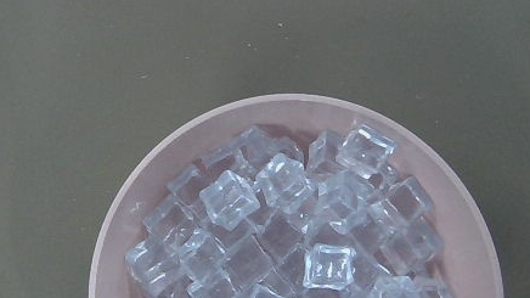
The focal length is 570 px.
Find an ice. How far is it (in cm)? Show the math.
Location: (229, 200)
Edges: (209, 216), (250, 183)
Apparent span = sqrt((250 - 209)^2 + (216 - 183)^2) = 53 px
Physical span ≈ 2.8 cm
Distance = focal length * physical span / apparent span = 570 * 2.8 / 53 = 30.1 cm
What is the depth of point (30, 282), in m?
0.376
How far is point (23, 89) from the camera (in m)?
0.388
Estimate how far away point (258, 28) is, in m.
0.381
